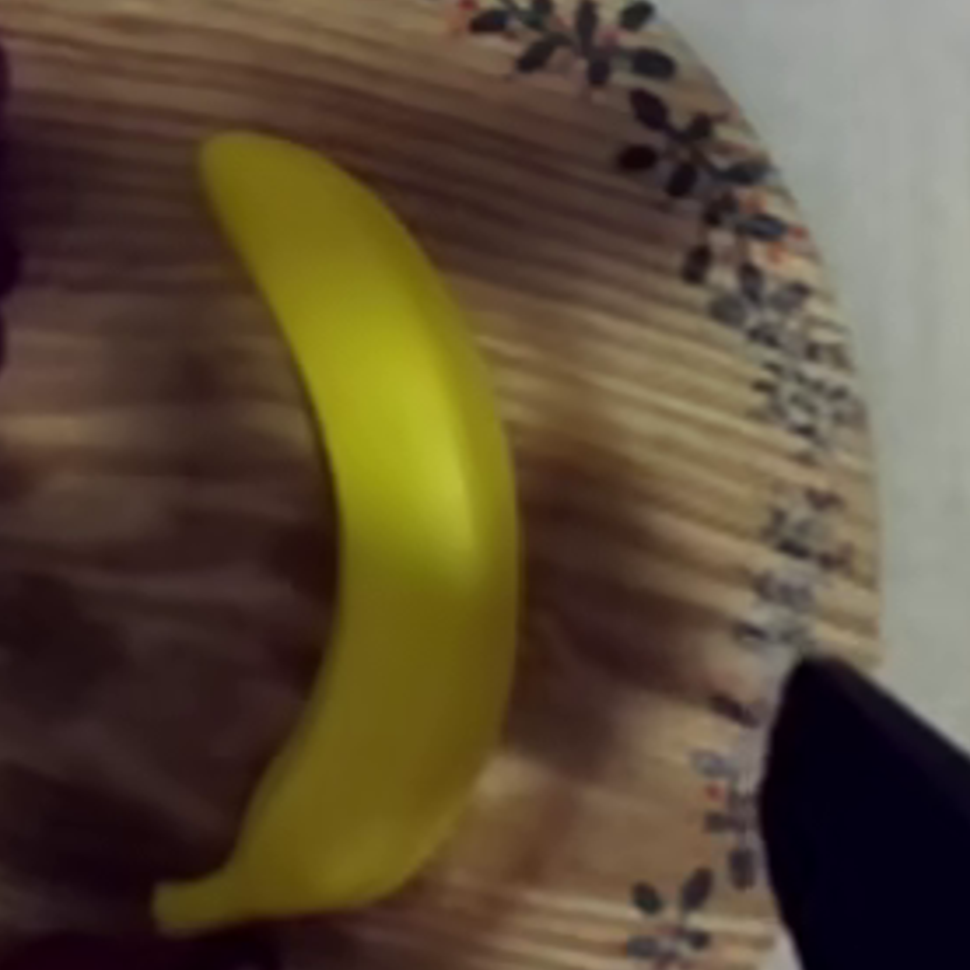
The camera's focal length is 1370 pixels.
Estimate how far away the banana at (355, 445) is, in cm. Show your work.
Actual span ≈ 12.5 cm
Endpoints: (327, 907), (371, 194)
Apparent span = sqrt((371 - 327)^2 + (907 - 194)^2) = 714 px
Depth = focal length * actual span / apparent span = 1370 * 12.5 / 714 = 24.0 cm
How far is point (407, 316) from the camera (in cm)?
21.9
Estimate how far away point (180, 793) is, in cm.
25.4
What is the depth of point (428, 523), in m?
0.218
